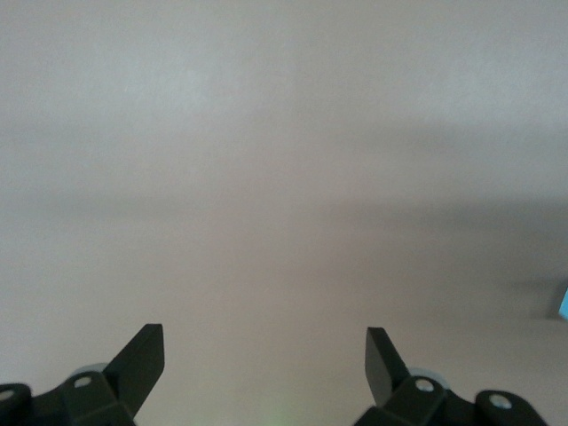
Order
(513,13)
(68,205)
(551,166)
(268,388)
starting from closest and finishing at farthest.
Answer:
1. (513,13)
2. (551,166)
3. (68,205)
4. (268,388)

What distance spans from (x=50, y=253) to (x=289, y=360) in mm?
414

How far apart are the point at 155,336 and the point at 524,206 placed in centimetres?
50.1

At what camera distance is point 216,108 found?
450mm

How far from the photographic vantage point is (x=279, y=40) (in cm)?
42.2

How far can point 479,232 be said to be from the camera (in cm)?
47.9

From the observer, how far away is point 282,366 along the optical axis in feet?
1.86

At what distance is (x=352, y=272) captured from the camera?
509mm

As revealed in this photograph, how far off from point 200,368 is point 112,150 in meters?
0.38

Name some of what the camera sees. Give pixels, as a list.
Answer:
- blue block (564, 301)

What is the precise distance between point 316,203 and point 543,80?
0.32 m

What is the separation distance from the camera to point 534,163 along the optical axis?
0.45 meters

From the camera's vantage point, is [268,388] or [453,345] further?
[268,388]

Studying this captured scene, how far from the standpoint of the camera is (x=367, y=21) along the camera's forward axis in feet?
1.35

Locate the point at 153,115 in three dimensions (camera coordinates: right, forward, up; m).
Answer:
(-0.178, 0.458, 0.135)

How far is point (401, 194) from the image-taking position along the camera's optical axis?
0.47 m

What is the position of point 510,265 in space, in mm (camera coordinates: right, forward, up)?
(322, 490, -70)
